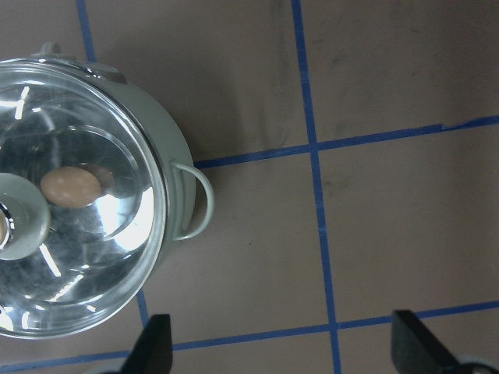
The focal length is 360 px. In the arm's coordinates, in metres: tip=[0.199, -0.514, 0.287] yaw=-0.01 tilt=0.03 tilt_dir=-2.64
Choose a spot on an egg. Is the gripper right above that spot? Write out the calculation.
Egg: at (68, 186)
Where the gripper would land: (268, 208)
Offset right in the image ≈ -0.206 m
Offset up in the image ≈ 0.038 m
Image right, in the arm's axes = (cos(yaw), sin(yaw)) = (cos(-0.01), sin(-0.01)) = (1.000, -0.010)
Image up, in the arm's axes = (-sin(yaw), cos(yaw)) = (0.010, 1.000)
Move = offset right × image right + offset up × image up = -0.206 × (1.000, -0.010) + 0.038 × (0.010, 1.000) = (-0.206, 0.040) m
Goal = tip + move = (0.199, -0.514) + (-0.206, 0.040) = (-0.007, -0.474) m
Distance to move = √((-0.206)² + 0.040²) = 0.210 m
Lined up (within 0.02 m)? 0.210 ≥ 0.02, so no
